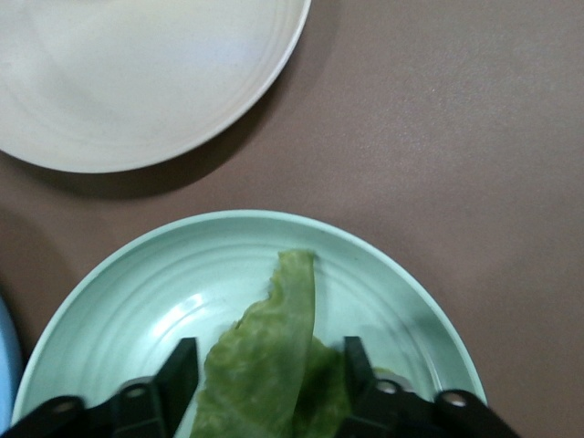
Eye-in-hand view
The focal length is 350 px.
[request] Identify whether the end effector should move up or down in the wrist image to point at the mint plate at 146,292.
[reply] up
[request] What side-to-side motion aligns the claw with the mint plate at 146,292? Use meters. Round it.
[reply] 0.05 metres to the left
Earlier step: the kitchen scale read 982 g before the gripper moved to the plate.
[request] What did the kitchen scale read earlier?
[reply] The kitchen scale read 982 g.
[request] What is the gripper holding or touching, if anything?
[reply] A green, lettuce-like leaf is between the gripper's black fingers, though it isn't clear whether they are gripping it.
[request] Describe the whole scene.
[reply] A mint green plate with a leafy green piece on it sits on a brownish surface, with two black gripper fingers reaching in from the bottom. Part of a white plate is visible at the upper left, and the edge of something blue shows at the lower left.
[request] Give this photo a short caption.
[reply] Gripper over leaf on plate
